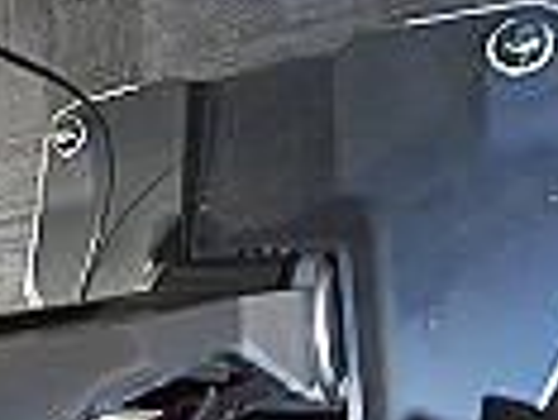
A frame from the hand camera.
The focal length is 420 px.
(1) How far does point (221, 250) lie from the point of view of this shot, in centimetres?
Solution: 49.2 cm
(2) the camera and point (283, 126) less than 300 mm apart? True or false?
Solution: false
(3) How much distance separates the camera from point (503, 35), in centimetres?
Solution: 40.0 cm
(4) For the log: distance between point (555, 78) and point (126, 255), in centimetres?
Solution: 49.5 cm
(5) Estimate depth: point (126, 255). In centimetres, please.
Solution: 50.9 cm
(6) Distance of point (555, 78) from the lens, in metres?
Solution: 0.386 m
